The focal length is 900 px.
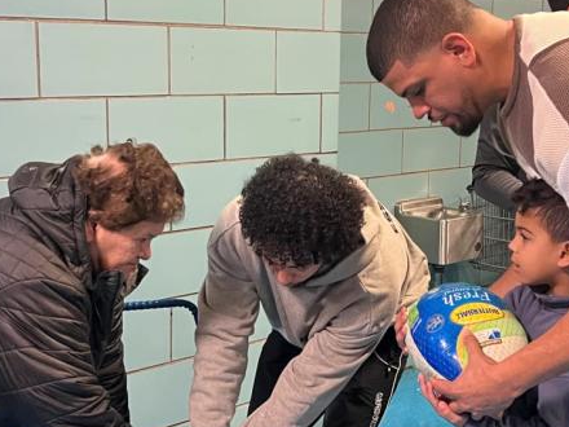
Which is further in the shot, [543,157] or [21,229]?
[21,229]

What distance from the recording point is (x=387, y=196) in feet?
12.5

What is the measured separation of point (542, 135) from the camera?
3.95ft

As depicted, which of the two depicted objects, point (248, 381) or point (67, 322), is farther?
point (248, 381)

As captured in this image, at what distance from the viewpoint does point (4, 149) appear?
88.2 inches

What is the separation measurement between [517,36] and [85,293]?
0.82 m

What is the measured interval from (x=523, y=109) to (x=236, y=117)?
1.47 meters

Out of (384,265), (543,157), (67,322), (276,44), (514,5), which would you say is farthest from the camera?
(514,5)

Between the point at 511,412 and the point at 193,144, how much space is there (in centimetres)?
132

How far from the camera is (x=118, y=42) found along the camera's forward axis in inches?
93.0

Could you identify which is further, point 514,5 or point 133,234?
point 514,5

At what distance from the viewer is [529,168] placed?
135 centimetres

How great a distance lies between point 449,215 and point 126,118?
6.30 ft

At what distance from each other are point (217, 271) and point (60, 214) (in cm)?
49

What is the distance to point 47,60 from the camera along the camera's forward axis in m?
2.26

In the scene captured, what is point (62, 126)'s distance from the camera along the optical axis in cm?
232

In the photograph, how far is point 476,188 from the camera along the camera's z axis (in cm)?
278

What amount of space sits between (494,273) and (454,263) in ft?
1.23

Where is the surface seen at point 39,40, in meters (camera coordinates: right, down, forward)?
(-0.58, -0.41, 2.24)

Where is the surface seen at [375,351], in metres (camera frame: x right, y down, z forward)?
(0.21, 0.31, 2.01)

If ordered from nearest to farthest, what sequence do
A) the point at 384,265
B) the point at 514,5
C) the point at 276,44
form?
the point at 384,265 < the point at 276,44 < the point at 514,5

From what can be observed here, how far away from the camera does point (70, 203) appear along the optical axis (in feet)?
4.97

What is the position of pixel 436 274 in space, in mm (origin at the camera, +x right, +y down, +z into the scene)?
(679, 274, 3965)
